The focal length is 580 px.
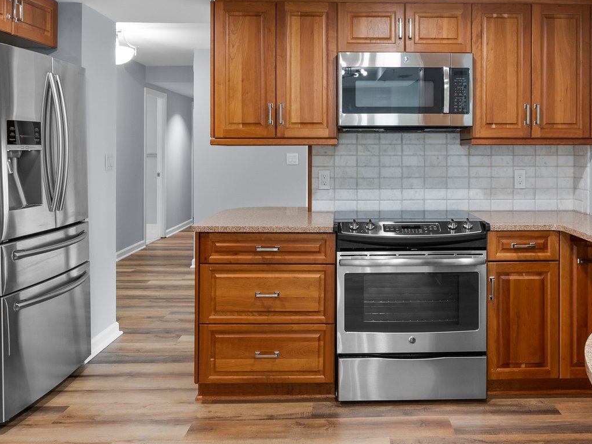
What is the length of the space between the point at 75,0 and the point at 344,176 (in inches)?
75.5

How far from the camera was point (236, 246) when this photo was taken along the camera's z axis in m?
3.14

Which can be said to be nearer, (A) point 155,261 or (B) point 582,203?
(B) point 582,203

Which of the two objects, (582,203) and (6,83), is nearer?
(6,83)

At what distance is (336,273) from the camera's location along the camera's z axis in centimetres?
309

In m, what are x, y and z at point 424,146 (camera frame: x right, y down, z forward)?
(0.82, -0.48, 3.59)

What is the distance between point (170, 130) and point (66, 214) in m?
5.44

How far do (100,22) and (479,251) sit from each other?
277 cm

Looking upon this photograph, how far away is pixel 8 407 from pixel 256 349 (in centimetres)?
115

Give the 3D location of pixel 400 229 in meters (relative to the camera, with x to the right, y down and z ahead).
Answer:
(0.56, 0.03, 3.07)

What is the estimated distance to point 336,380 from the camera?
124 inches

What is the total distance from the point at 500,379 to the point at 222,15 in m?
2.53

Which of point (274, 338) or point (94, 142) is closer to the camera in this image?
point (274, 338)

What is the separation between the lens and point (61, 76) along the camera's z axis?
10.4 ft

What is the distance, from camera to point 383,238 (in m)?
3.02

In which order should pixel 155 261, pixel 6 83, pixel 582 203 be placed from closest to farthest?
pixel 6 83, pixel 582 203, pixel 155 261

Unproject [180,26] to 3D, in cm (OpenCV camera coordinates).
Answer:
(-89, -155, 459)

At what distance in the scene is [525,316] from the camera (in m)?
3.05

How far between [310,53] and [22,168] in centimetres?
157

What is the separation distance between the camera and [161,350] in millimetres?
4036

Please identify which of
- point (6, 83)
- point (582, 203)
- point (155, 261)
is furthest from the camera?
point (155, 261)

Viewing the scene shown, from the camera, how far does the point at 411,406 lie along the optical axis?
121 inches

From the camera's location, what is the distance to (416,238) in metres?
2.99
